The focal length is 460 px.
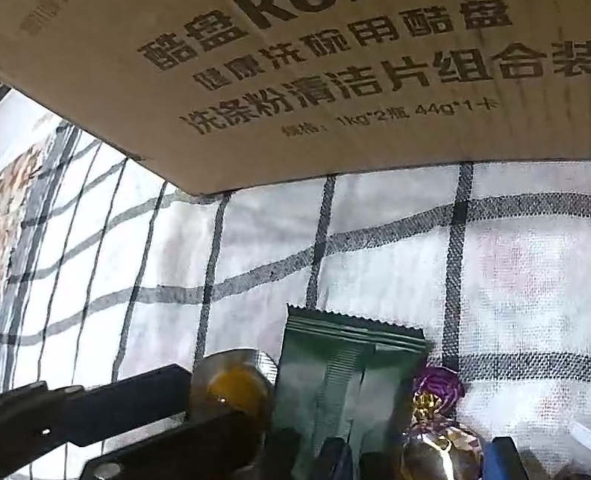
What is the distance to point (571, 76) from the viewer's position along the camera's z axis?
9.7 cm

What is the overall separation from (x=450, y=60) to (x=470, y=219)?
0.198ft

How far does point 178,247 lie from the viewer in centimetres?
22.9

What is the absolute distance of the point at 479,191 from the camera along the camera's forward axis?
0.489 feet

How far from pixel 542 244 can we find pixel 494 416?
56 millimetres

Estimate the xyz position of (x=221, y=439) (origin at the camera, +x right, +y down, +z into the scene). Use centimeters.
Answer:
(-2.4, 5.6, 12.5)

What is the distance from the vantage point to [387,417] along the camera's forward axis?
12.8 cm

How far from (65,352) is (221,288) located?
5.80 inches

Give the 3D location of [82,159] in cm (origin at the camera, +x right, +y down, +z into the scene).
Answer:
(-18.6, -7.5, 36.5)

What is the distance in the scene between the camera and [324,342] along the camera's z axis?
0.150 m

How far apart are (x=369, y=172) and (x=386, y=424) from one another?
0.096 meters

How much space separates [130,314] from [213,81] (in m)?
0.144

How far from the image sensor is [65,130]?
1.425ft

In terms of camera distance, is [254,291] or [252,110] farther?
[254,291]

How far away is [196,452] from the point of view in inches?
4.63

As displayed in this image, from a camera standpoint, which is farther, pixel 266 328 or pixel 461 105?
pixel 266 328

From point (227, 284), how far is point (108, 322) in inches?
3.75

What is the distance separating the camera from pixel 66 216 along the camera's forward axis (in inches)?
13.41

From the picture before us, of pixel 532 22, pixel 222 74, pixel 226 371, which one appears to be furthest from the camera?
pixel 226 371

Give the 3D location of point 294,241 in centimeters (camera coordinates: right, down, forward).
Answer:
(0.0, 0.1, 18.6)

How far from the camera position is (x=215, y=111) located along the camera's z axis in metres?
0.152

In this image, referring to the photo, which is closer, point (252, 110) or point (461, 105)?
point (461, 105)

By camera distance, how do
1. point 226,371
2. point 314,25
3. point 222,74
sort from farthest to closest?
point 226,371, point 222,74, point 314,25
